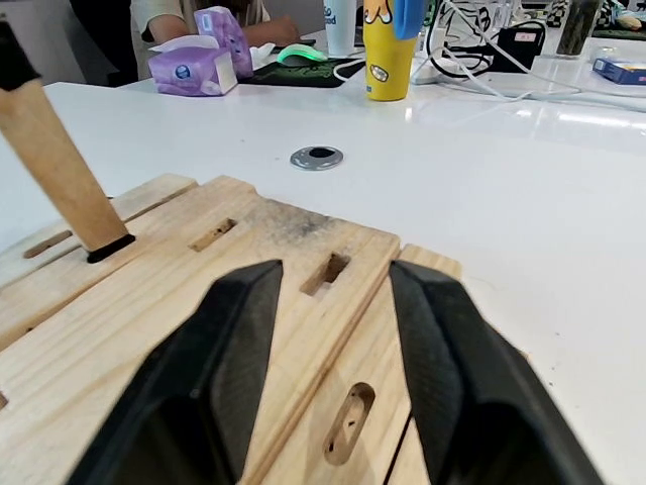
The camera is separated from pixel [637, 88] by 18.9 in.
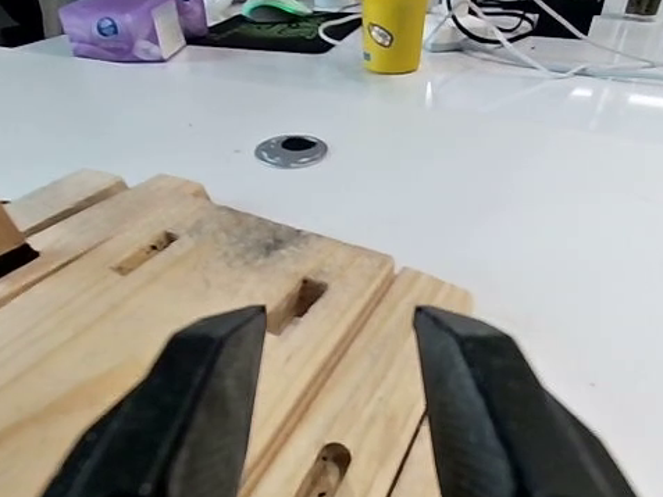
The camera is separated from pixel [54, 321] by 6.7 in.
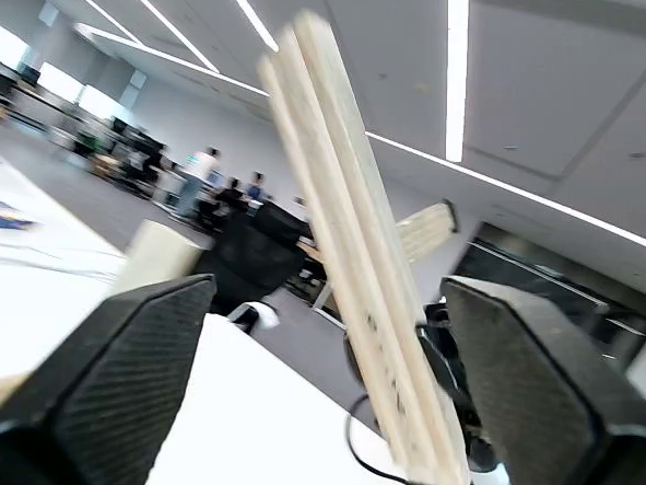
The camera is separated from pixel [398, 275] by 6.2 in.
